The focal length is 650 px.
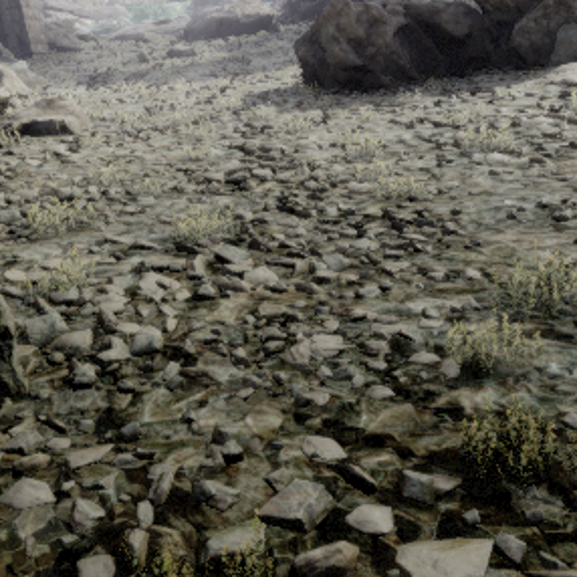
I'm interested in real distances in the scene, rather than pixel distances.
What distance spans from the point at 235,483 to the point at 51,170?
5844 mm

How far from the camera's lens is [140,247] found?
165 inches

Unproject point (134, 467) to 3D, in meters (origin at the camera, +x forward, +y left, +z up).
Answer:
(2.01, 0.50, -0.57)

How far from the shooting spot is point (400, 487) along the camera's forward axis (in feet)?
6.07

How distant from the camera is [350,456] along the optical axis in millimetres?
2043

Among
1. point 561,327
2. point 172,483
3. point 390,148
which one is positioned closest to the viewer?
point 172,483

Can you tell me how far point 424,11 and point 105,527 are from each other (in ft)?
43.1

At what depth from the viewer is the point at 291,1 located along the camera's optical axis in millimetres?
41802

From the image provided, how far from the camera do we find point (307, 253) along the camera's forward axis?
4037 mm

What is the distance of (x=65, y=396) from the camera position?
2.43 m

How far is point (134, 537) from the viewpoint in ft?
5.38

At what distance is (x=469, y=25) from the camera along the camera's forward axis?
12994mm

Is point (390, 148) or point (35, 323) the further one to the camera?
point (390, 148)

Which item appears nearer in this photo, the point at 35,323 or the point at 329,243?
the point at 35,323

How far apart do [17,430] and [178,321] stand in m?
1.05

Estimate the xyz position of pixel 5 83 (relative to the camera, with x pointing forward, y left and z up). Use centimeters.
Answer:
(1509, 696, 501)

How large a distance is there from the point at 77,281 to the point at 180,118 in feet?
24.2

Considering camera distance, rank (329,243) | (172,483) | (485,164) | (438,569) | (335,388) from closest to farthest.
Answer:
(438,569), (172,483), (335,388), (329,243), (485,164)

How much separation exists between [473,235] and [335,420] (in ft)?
7.65

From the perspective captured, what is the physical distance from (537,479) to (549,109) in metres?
7.59

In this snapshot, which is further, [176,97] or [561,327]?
[176,97]

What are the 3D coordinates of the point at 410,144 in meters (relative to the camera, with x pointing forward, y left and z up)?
(7.35, -1.31, 1.60)

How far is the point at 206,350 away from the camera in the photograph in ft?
9.15
